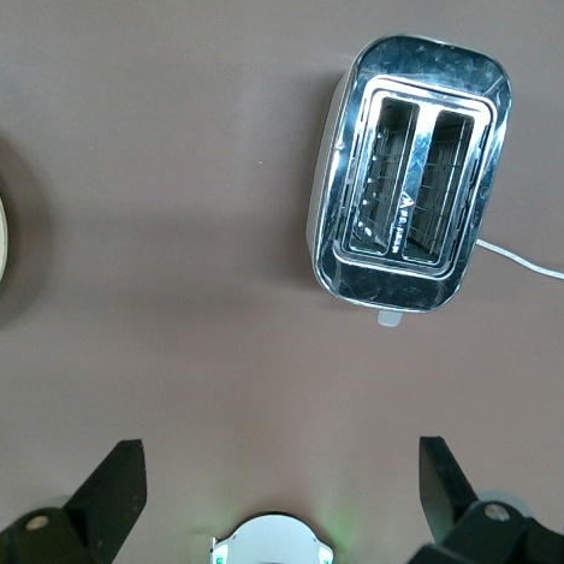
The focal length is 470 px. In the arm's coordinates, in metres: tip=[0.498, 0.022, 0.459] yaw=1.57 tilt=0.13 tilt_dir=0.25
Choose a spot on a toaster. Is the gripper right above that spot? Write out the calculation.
Toaster: pixel (421, 106)
Spot straight below the gripper: (290, 239)
Offset right in the picture ≈ 0.121 m
Offset up in the picture ≈ 0.146 m
Picture right, in the arm's axes = (cos(yaw), sin(yaw)) = (cos(1.57), sin(1.57)) = (0.001, 1.000)
Picture up, in the arm's axes = (-sin(yaw), cos(yaw)) = (-1.000, 0.001)
Move = offset right * picture right + offset up * picture up = 0.121 * (0.001, 1.000) + 0.146 * (-1.000, 0.001) = (-0.146, 0.121) m
Goal = tip + move = (0.498, 0.022) + (-0.146, 0.121) = (0.352, 0.143) m
Distance to move = sqrt((-0.146)^2 + 0.121^2) = 0.190 m
Lined up (within 0.02 m)? 0.190 >= 0.02, so no
